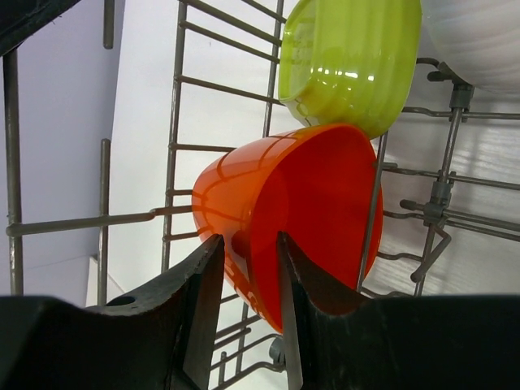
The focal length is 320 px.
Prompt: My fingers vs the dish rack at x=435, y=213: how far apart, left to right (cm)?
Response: 11.7cm to the right, more or less.

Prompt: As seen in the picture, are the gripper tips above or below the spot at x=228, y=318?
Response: The gripper tips appear above the spot at x=228, y=318 in the picture.

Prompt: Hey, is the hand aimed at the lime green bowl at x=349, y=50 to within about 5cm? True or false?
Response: False.

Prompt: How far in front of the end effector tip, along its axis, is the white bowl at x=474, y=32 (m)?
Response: 0.034m forward.

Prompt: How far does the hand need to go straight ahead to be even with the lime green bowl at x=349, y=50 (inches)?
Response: Close to 3.1in.

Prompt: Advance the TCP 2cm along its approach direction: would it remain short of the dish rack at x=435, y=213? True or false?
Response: True.

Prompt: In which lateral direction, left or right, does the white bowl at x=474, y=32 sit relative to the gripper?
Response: Should be right.

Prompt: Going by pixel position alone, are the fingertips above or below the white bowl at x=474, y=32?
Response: In the photo, the fingertips are below the white bowl at x=474, y=32.

